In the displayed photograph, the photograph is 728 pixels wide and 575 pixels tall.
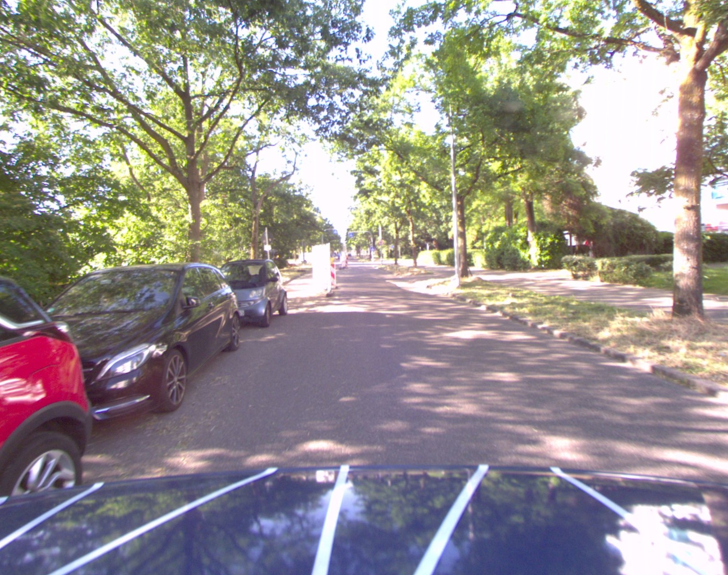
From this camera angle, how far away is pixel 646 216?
13585 mm

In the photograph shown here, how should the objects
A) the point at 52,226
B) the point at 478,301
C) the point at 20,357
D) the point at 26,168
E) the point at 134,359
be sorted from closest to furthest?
the point at 20,357 < the point at 134,359 < the point at 52,226 < the point at 26,168 < the point at 478,301

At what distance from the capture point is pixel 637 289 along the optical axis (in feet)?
48.7

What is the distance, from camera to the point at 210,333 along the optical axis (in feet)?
18.1

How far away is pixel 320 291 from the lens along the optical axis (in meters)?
18.4

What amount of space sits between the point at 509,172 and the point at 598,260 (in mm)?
5716

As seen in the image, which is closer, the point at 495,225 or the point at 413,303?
the point at 413,303

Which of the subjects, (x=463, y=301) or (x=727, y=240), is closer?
(x=463, y=301)

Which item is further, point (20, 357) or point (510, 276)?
point (510, 276)

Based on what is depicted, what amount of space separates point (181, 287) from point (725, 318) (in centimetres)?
1076

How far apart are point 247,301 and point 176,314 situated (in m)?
4.21

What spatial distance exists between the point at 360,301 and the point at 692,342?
377 inches

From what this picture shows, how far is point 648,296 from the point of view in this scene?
13.2 m

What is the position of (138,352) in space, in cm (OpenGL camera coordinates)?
(-216, -62, -386)

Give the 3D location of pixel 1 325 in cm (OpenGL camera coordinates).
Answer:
(-201, -21, -220)

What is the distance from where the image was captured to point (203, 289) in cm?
588

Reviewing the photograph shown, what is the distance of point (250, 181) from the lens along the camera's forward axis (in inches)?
1170

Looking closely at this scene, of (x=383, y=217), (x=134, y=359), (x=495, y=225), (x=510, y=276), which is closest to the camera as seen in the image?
(x=134, y=359)

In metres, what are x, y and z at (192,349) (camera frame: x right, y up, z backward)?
(-2.06, -0.73, -4.85)

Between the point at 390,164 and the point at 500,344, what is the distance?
1774cm

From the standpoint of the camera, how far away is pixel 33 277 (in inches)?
256

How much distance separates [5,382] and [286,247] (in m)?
35.7

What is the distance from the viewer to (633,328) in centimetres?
778
